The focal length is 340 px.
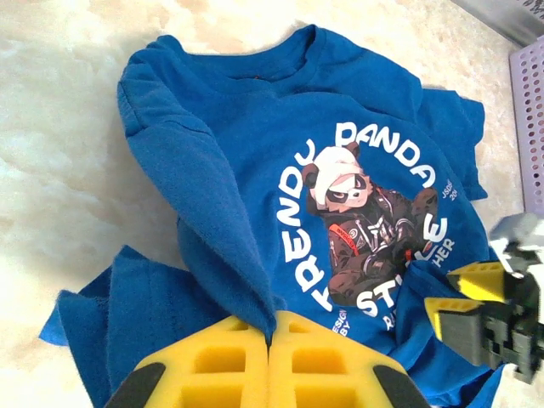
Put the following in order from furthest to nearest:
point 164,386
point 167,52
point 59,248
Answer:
point 167,52, point 59,248, point 164,386

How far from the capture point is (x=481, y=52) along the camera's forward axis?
0.566 metres

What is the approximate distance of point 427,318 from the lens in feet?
1.144

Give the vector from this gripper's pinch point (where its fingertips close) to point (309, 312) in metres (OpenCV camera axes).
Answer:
(0.040, 0.064, 0.218)

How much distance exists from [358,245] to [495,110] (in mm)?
416

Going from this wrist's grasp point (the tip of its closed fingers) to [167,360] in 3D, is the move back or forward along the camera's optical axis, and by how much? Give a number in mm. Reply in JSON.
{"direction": "back", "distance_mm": 29}

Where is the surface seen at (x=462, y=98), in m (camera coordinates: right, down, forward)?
(0.291, -0.161, 0.490)

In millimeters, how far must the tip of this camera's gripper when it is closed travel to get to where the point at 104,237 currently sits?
198

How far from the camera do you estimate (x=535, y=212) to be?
54.8 centimetres

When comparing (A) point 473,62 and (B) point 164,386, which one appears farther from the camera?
(A) point 473,62

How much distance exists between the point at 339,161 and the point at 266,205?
103 millimetres

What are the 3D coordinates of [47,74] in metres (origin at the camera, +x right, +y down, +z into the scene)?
(-0.163, -0.098, 0.246)

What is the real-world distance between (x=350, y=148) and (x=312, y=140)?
4.9 centimetres

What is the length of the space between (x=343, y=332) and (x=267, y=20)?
1.079 feet

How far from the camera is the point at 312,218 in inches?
13.01

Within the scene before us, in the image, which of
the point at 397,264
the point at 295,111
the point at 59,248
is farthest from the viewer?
the point at 397,264

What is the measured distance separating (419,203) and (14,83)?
40.2 centimetres

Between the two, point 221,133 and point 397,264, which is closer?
point 221,133

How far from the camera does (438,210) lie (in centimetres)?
40.2

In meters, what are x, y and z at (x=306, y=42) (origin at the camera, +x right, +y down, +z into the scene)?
(0.043, -0.176, 0.356)

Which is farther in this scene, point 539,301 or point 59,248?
point 539,301

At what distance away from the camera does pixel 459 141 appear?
1.537ft

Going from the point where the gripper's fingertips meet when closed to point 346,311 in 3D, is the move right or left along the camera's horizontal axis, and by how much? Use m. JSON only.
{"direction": "right", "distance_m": 0.079}

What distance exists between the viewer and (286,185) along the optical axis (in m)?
0.322

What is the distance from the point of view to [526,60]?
1.908ft

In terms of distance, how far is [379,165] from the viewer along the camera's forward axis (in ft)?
1.228

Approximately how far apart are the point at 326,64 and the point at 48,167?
0.939ft
